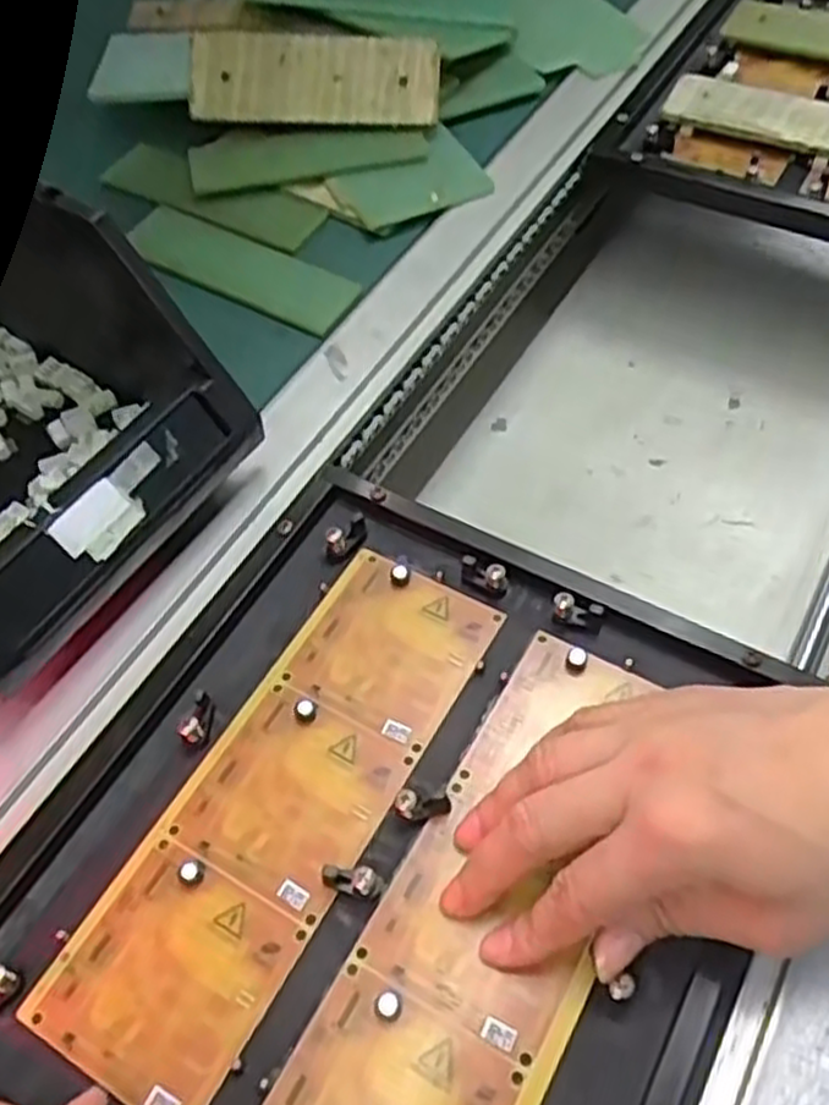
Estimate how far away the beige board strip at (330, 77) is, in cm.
52.4
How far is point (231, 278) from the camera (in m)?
0.489
